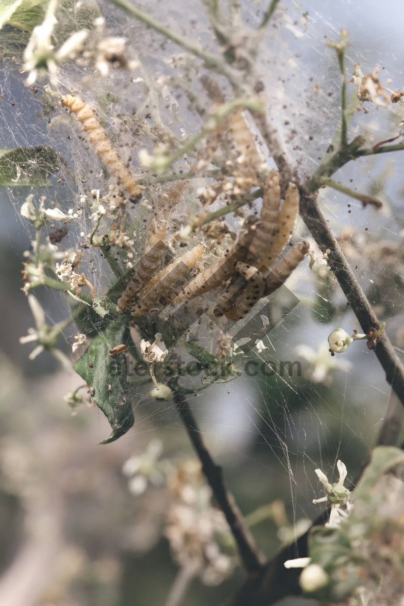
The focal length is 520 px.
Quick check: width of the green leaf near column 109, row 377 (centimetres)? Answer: The green leaf near column 109, row 377 measures 0.8 centimeters across.
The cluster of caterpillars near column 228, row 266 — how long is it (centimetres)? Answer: Measured end to end, the cluster of caterpillars near column 228, row 266 is approximately 2.8 centimeters.
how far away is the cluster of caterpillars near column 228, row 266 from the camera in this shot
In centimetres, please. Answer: Seen from the camera, the cluster of caterpillars near column 228, row 266 lies at a depth of 7.5 centimeters.
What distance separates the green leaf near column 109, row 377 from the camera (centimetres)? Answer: From where the picture was taken, the green leaf near column 109, row 377 is about 8.8 centimeters away.
